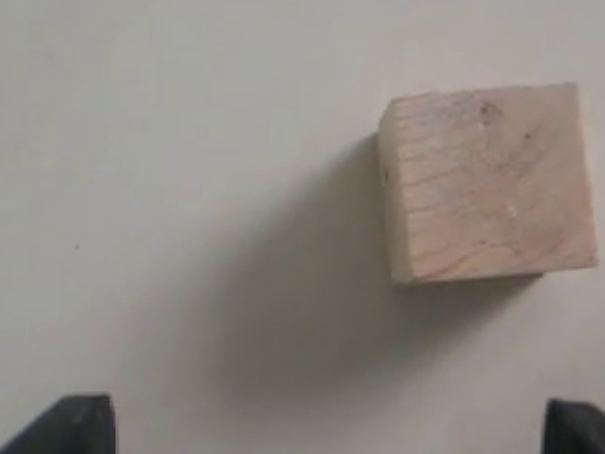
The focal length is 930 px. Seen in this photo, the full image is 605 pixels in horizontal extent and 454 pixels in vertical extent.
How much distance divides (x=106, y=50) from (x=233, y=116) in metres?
0.035

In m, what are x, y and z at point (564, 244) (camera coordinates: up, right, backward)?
(-0.004, 0.053, -0.186)

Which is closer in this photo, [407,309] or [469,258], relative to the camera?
[469,258]

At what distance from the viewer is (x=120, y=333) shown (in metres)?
0.223

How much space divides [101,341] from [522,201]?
10.4 centimetres

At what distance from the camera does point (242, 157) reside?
0.227 m

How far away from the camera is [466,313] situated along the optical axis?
0.736ft

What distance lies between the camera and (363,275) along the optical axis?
0.738 ft

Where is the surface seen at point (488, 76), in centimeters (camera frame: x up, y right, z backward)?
(3.7, 4.6, -23.0)

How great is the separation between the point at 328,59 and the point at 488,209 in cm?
6.5

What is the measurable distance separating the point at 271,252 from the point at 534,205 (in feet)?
0.221

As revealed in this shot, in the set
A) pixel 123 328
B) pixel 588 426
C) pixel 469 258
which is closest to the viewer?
pixel 588 426

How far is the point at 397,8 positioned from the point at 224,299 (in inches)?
3.30

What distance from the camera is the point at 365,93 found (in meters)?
0.229

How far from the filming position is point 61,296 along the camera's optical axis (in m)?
0.224

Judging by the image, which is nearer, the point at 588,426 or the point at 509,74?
the point at 588,426

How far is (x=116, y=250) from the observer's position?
225mm

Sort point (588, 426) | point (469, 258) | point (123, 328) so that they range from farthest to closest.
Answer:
point (123, 328) > point (469, 258) > point (588, 426)

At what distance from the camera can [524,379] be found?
0.223m

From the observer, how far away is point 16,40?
0.229 metres

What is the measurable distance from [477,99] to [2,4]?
12.0 cm

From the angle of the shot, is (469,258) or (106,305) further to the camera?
(106,305)

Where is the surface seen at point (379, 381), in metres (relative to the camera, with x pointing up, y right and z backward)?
(-0.037, 0.018, -0.223)
